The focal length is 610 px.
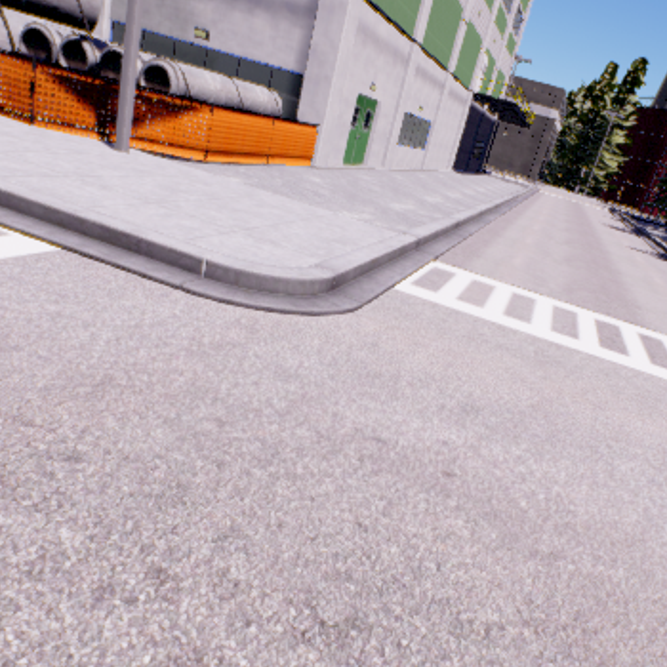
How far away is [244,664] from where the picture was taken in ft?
7.57

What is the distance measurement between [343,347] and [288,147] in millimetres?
13199

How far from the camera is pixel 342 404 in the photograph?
462 centimetres

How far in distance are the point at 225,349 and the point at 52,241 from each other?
2.69 meters

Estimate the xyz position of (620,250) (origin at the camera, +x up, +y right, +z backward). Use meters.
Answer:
(3.05, 10.72, -21.96)

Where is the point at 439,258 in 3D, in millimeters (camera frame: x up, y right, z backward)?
(1376, 2019, -11340)

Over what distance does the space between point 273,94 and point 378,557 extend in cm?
1817

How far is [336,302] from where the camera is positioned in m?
6.87

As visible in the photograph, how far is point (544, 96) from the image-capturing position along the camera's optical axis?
74.6 meters

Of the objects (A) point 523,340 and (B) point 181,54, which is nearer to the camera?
(A) point 523,340

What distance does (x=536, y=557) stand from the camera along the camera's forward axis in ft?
10.9

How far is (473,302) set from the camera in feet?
28.7

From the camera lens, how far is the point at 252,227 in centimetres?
851

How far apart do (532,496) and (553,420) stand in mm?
1511

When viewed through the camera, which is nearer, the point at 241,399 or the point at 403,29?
the point at 241,399

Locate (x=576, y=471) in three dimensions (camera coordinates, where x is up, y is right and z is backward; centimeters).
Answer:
(-106, 186, -442)

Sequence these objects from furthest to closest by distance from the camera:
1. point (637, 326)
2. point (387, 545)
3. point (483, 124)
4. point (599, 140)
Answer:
point (599, 140) > point (483, 124) > point (637, 326) > point (387, 545)

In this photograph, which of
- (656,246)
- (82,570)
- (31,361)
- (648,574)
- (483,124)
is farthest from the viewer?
(483,124)

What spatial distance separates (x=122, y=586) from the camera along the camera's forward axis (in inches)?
101

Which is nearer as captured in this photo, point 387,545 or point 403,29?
point 387,545

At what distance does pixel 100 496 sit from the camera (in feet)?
10.1

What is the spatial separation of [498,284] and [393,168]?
64.4 ft

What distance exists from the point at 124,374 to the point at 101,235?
3.04 meters
